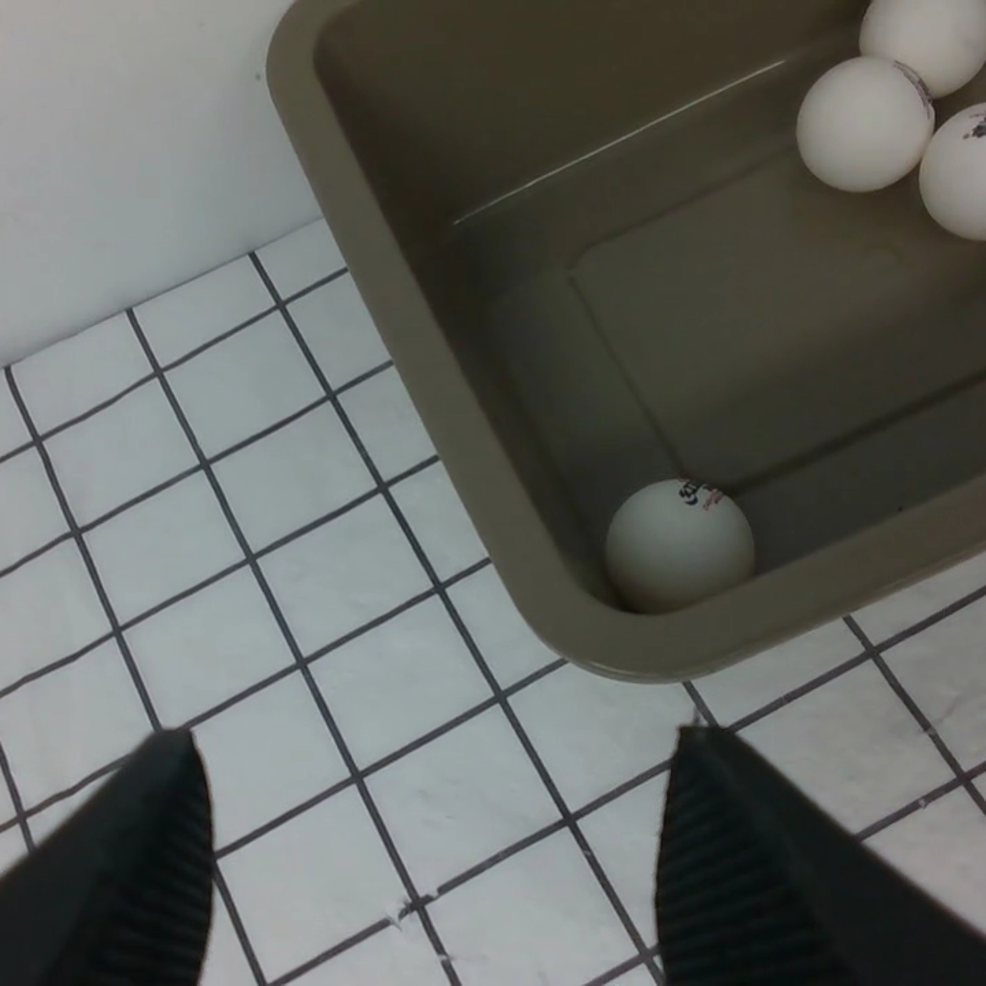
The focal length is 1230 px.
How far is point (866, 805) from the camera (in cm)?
32.9
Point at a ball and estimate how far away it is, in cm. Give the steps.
Pixel: (867, 118)
Endpoints: (805, 96), (921, 152)
Span in the image = √((921 − 805)² + (152 − 96)²) = 129 px
Physical span ≈ 4.0 cm
Distance from the camera = focal length × physical span ÷ span in the image = 1230 × 4.0 ÷ 129 = 38.1 cm
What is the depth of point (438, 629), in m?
0.371
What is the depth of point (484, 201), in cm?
42.4
